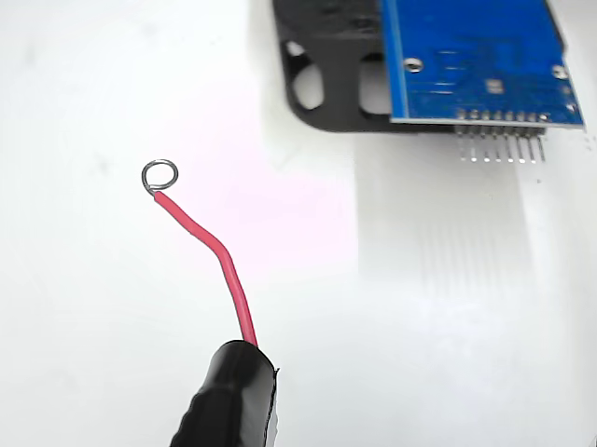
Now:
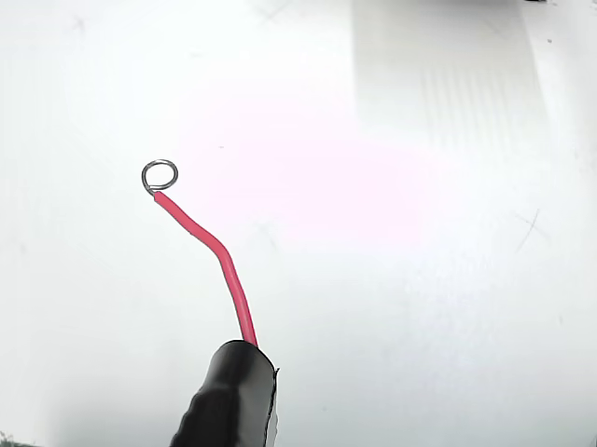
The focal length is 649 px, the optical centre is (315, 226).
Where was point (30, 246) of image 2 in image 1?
[66, 378]
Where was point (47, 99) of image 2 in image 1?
[70, 235]
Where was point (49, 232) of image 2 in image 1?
[83, 366]
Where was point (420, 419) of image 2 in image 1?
out of view
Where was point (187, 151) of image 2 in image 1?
[203, 296]
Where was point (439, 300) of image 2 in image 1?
[425, 431]
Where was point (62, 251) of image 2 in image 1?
[96, 385]
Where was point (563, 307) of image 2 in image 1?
[535, 432]
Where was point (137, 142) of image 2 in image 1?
[157, 286]
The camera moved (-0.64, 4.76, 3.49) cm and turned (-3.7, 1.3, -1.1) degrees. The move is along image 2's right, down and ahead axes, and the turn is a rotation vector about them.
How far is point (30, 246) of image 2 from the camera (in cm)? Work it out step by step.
Same point in image 1: (66, 378)
Lens distortion: too large to triangulate
Depth by eye ≈ 26.5 cm
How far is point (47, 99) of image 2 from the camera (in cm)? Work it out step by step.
Same point in image 1: (70, 235)
Lens distortion: too large to triangulate
Depth by eye ≈ 30.3 cm
